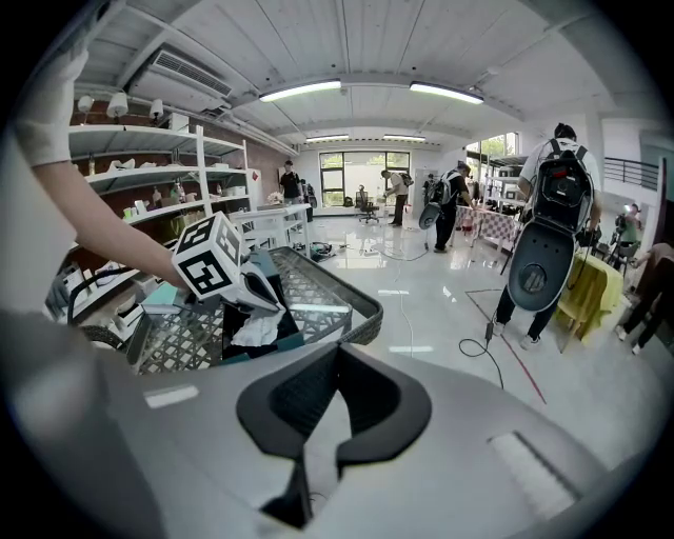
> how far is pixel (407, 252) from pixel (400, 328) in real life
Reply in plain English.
1.64 m
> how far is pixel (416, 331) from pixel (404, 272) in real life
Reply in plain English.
0.93 m
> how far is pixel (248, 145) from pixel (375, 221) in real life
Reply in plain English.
4.12 m
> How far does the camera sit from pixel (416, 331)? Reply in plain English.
The depth is 1.07 m.
